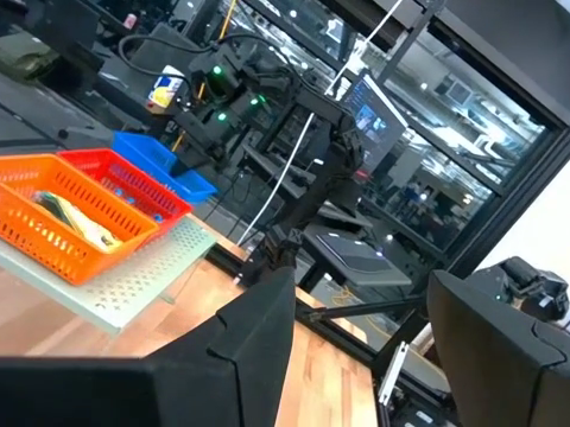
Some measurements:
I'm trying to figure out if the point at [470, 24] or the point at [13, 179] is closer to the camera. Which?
the point at [13, 179]
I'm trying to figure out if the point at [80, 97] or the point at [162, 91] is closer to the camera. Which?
the point at [162, 91]
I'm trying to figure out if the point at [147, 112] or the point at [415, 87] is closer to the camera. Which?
the point at [147, 112]
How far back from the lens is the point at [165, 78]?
224 centimeters
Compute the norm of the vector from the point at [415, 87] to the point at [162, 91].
218 centimeters
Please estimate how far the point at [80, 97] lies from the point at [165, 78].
163 centimeters
